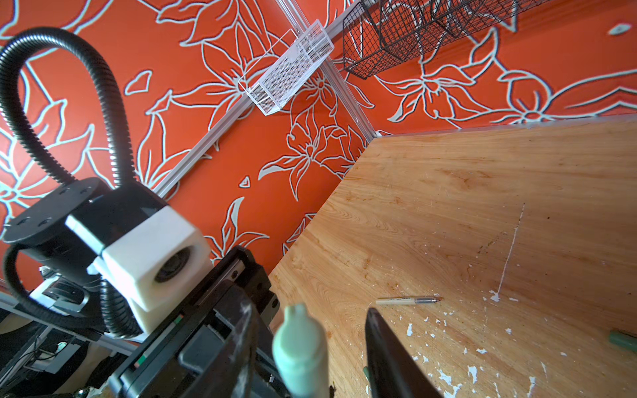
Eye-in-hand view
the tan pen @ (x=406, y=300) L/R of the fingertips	Right
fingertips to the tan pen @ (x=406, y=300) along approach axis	22.1 cm
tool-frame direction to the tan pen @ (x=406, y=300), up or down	Down
